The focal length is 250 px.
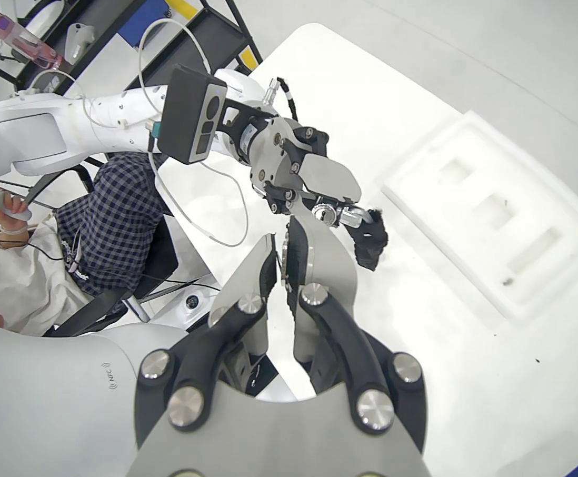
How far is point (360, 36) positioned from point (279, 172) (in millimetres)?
1453

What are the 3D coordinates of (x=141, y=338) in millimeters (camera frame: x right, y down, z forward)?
(-252, 170, 422)

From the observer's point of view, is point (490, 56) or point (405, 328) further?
point (490, 56)

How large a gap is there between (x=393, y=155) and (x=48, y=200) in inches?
89.64

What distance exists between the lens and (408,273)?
45.8cm

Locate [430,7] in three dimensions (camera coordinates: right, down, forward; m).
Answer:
(0.718, -1.172, 1.147)

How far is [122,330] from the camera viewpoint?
0.417 m

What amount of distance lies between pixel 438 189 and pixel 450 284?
0.170 metres

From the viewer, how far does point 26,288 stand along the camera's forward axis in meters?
0.631

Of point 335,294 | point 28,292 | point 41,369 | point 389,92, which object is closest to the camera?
point 335,294

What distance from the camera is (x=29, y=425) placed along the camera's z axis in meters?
0.220

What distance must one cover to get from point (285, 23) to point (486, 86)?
1.136 metres

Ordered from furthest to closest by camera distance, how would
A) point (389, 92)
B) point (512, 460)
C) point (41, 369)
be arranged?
point (389, 92)
point (512, 460)
point (41, 369)

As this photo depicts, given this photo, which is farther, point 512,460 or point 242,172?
point 242,172

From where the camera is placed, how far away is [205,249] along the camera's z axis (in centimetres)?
59.2

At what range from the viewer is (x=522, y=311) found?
1.216ft

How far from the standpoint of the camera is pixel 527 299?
0.366 meters

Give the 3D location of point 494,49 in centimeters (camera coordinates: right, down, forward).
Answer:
(93.6, -86.1, 102.7)

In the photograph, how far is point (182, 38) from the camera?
107.1 centimetres

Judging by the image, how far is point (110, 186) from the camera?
602 mm

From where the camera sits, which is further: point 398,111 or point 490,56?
point 490,56

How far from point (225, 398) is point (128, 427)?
0.382 metres

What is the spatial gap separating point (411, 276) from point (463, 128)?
0.935ft
